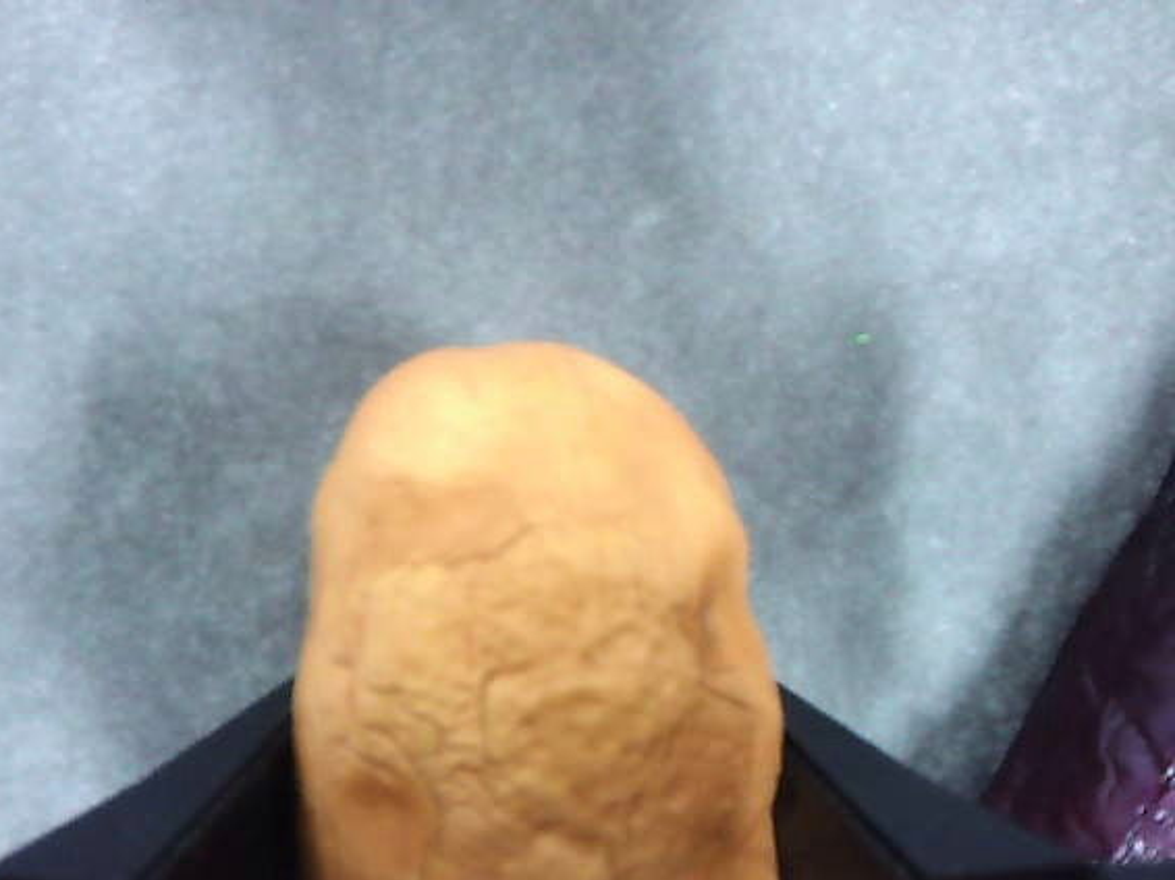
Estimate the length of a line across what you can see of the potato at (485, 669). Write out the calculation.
Actual span ≈ 4.9 cm
Opposite edges: (297, 669), (771, 669)
Apparent span = 771 - 297 = 474 px
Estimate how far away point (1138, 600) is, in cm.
14.3
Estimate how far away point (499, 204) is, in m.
0.150
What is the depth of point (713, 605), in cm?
9.3
